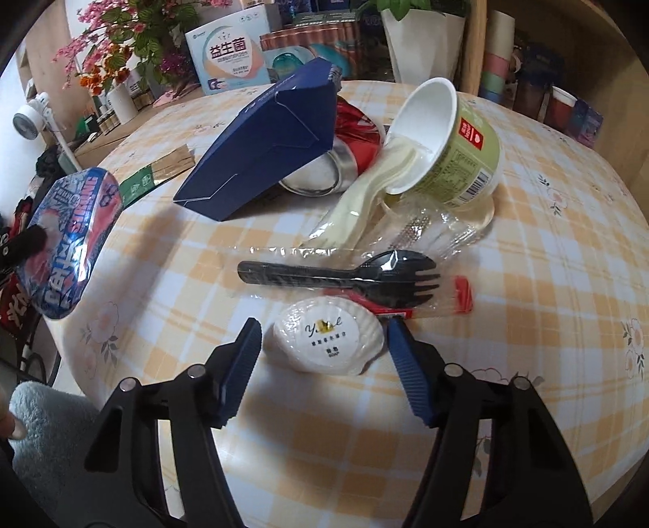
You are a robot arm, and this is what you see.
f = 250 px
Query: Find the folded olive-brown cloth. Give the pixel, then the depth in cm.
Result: I can't tell, because I don't see any folded olive-brown cloth.
Query: Please report the distance between the lens and the white shell-shaped soap packet.
Result: It's roughly 10.9 cm from the lens.
Query: what depth is the wrapped black spork at
Result: Maybe 12.5 cm.
Query: Find a tipped green paper cup and give the pixel.
Result: 450,146
